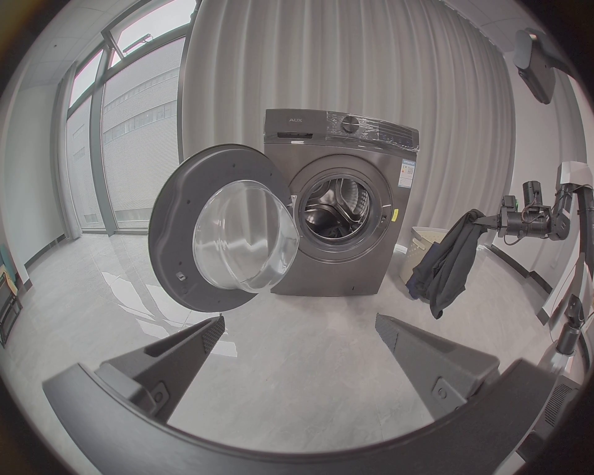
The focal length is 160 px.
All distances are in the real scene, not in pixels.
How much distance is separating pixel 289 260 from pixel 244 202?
0.690 ft

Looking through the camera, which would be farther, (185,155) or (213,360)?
(185,155)

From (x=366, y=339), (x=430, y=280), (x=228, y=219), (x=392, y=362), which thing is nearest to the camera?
(x=228, y=219)

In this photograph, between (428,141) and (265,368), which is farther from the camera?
(428,141)

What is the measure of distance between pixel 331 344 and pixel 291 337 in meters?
0.169

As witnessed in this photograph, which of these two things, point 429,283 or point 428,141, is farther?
point 428,141

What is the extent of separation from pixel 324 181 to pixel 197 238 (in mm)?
452

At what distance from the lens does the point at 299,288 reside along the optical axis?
0.793m

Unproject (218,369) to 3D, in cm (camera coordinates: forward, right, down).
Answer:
(45.3, -29.4, 49.5)

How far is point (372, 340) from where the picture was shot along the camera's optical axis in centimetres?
58.6

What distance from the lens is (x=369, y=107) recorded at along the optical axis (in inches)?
32.51

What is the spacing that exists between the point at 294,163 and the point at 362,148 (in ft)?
0.817

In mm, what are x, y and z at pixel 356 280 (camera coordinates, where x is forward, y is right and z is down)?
(763, 299, 217)

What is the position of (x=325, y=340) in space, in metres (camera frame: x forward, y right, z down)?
(0.603, 0.120, 0.438)

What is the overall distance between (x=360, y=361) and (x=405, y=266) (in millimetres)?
673

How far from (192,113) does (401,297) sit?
1790 millimetres

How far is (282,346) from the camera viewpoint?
0.571 meters

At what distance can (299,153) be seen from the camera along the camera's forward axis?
1.701ft

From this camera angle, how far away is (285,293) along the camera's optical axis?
81.2cm

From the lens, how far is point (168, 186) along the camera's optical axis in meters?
0.233

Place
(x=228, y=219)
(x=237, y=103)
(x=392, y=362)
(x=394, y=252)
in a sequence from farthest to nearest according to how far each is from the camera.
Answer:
(x=394, y=252), (x=237, y=103), (x=392, y=362), (x=228, y=219)

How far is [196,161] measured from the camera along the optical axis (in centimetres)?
25.8

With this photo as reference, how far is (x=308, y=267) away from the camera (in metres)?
0.731
